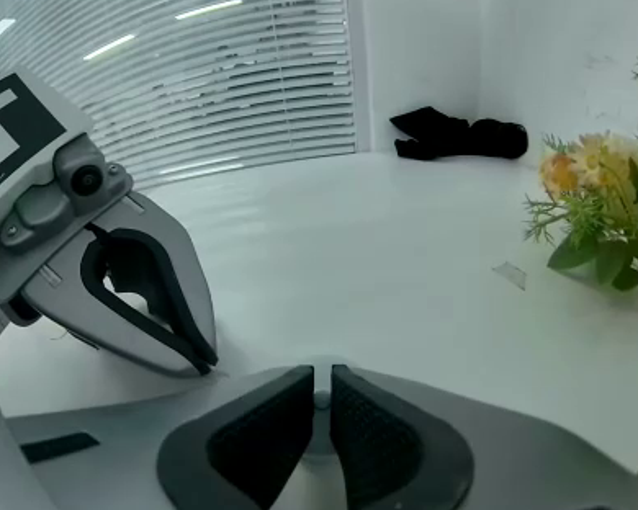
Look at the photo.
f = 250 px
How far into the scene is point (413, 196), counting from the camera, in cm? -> About 30.4 cm.
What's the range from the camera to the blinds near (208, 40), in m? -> About 0.391 m.
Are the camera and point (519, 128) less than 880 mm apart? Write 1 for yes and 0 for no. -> 1
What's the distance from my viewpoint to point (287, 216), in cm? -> About 29.9 cm.
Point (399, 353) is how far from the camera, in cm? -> About 13.4 cm.
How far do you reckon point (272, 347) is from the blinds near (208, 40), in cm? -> About 59.6 cm.
